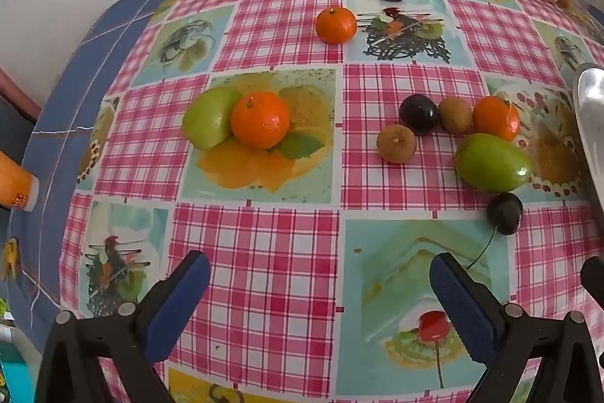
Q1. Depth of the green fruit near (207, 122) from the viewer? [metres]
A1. 0.170 metres

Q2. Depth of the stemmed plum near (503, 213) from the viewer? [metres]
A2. 0.136 metres

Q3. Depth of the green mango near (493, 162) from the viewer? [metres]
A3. 0.134 metres

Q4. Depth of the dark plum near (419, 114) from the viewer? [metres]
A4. 0.162 metres

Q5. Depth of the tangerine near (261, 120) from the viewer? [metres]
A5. 0.164 metres

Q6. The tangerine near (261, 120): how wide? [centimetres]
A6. 4.1 centimetres

